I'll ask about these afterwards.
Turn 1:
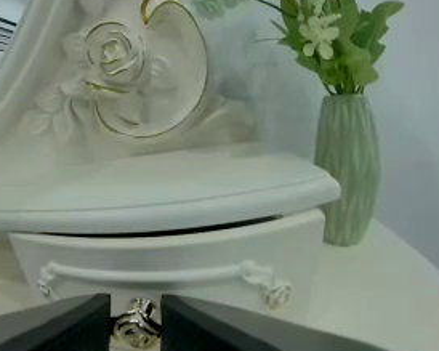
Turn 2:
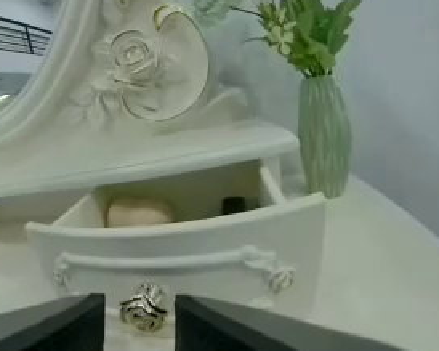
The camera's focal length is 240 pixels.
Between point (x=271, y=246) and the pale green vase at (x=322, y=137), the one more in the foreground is point (x=271, y=246).
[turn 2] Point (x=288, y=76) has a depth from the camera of 12.9 inches.
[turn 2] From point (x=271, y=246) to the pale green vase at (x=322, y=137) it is 6.7 inches.
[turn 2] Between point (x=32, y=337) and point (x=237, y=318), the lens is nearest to point (x=32, y=337).
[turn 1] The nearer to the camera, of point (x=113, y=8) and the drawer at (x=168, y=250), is the drawer at (x=168, y=250).
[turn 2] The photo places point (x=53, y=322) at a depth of 2.4 inches.
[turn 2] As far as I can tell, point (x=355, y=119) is 12.6 inches from the camera.
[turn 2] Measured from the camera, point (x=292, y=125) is 13.3 inches away.
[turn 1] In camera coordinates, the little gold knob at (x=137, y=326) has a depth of 3.6 inches.
